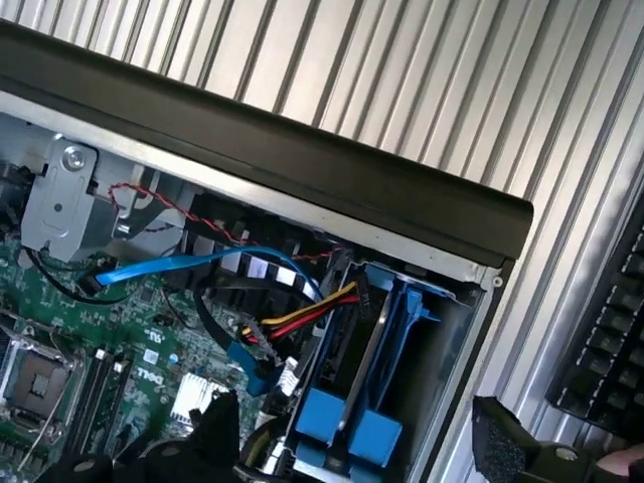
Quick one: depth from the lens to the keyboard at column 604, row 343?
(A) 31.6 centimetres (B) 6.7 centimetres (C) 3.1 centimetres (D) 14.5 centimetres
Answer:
A
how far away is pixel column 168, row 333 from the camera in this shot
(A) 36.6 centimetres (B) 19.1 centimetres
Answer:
A
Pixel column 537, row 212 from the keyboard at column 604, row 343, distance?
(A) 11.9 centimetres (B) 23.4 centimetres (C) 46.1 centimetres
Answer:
A
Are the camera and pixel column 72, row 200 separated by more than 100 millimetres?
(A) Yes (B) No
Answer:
A
